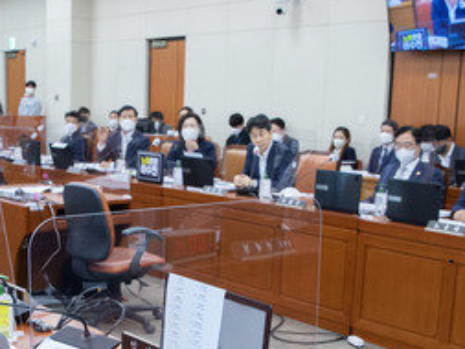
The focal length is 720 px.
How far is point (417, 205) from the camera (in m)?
4.469
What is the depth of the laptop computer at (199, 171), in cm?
586.3
